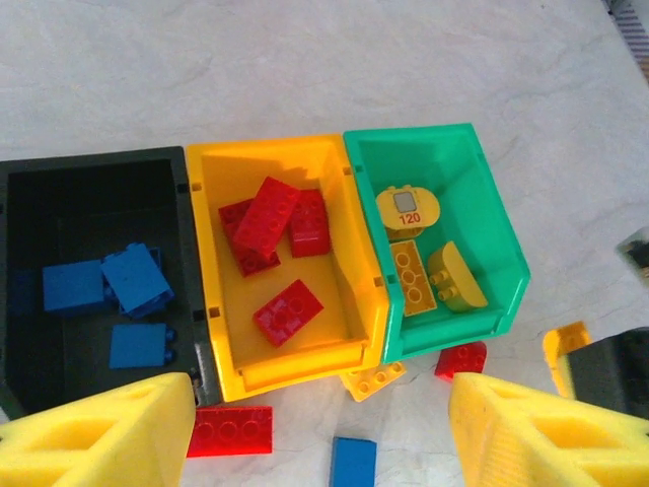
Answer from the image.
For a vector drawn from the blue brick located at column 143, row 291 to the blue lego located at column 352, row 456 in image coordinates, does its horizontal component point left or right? Right.
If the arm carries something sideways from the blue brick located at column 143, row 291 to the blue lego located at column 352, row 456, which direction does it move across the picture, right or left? Right.
